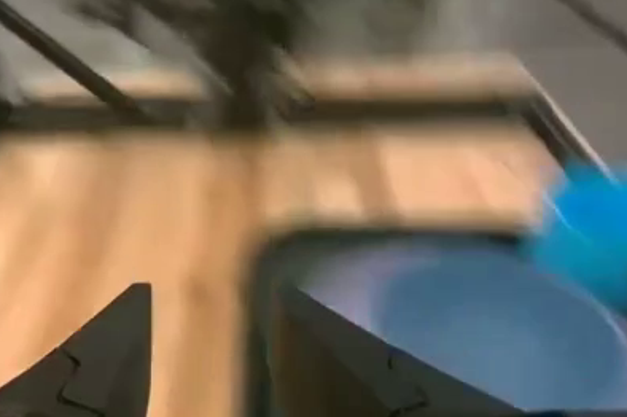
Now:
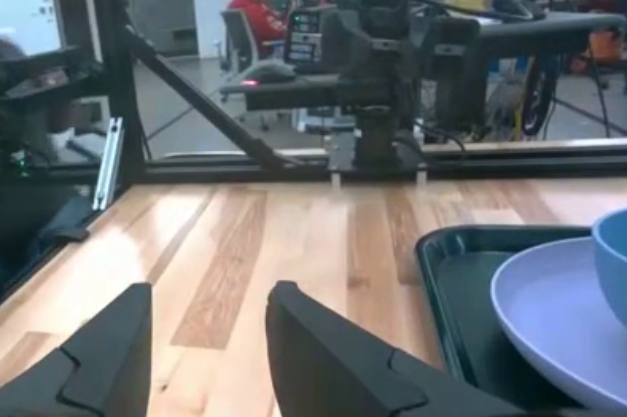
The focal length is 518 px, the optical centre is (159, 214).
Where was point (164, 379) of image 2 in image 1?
out of view
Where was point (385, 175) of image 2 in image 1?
[241, 124]
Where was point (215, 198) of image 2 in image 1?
[73, 163]
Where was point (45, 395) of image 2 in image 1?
on the gripper
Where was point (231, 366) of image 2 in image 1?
out of view
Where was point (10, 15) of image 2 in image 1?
out of view
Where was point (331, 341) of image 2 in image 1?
on the gripper
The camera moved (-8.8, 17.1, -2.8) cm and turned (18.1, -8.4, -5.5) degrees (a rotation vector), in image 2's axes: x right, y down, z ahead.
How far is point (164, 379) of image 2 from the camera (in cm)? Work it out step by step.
Match in image 1: out of view, so can't triangulate
Depth by eye ≈ 37.4 cm
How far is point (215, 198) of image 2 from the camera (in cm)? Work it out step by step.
Match in image 1: (73, 163)
Lens distortion: small
Without the rotation = (73, 163) rotated by (-18.1, 8.4, 5.5) degrees = (147, 324)
Shift in y = 324 - 198 = 126 px
Pixels from centre = 324 - 214 = 110 px
Depth = (focal length * move down - pixels from centre * move ahead) / shift = (518 * 17.1 - 110 * (-2.8)) / 126 = (8857.8 - (-308)) / 126 = 9165.8 / 126 = 72.7 cm
